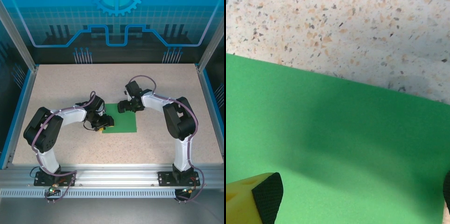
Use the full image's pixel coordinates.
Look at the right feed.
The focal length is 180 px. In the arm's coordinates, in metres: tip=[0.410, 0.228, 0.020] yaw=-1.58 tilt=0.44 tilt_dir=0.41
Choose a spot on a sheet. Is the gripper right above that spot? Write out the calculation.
Sheet: pixel (340, 140)
Where the gripper would land: (365, 174)
Error right in the image: about -0.014 m
Error up in the image: about 0.019 m
Image right, in the arm's axes = (cos(yaw), sin(yaw)) = (cos(-1.58), sin(-1.58)) = (-0.009, -1.000)
Image up, in the arm's axes = (-sin(yaw), cos(yaw)) = (1.000, -0.009)
Move = error right * image right + error up * image up = -0.014 * (-0.009, -1.000) + 0.019 * (1.000, -0.009) = (0.019, 0.014) m
Goal = tip + move = (0.410, 0.228) + (0.019, 0.014) = (0.429, 0.242) m
Distance to move = sqrt(0.019^2 + 0.014^2) = 0.024 m
Lined up (within 0.02 m)? 0.024 >= 0.02, so no
